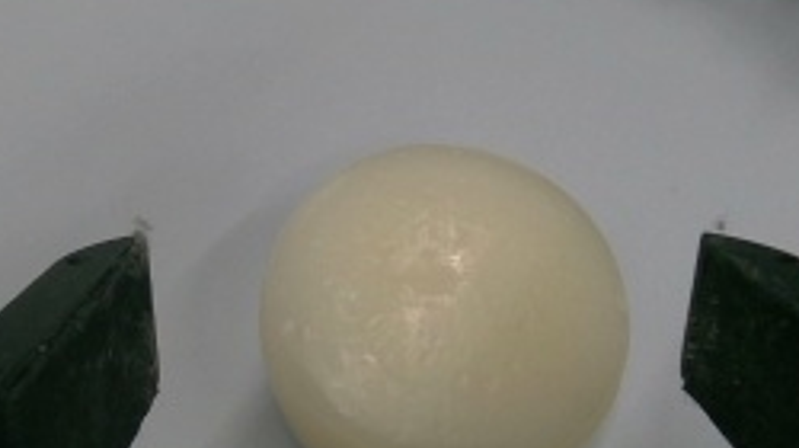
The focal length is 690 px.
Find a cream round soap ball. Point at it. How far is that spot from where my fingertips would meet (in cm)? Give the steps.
Where the fingertips would meet: pixel (411, 273), depth: about 11.2 cm
Cream round soap ball: pixel (445, 315), depth: about 11.2 cm
Ahead = object depth - fingertip depth = 11.2 - 11.2 = 0.0 cm
Right of the fingertips: about 0.6 cm
Down from the fingertips: about 0.7 cm
Distance = sqrt(ahead^2 + right^2 + down^2) = sqrt(0.0^2 + 0.6^2 + 0.7^2) = 0.9 cm
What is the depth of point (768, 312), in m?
0.08
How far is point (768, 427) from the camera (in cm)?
8.3
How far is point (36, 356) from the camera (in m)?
0.07
